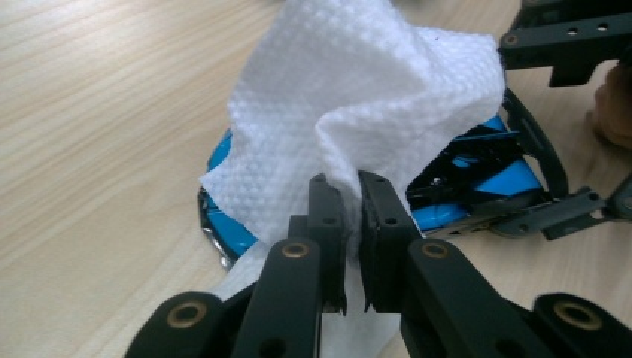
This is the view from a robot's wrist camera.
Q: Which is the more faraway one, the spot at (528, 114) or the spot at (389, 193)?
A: The spot at (528, 114).
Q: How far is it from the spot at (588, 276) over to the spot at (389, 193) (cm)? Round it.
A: 14 cm.
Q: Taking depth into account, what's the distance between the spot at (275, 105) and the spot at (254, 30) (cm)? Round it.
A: 11 cm.
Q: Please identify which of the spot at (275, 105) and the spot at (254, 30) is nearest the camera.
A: The spot at (275, 105).
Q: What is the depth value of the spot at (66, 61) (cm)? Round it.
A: 15 cm.
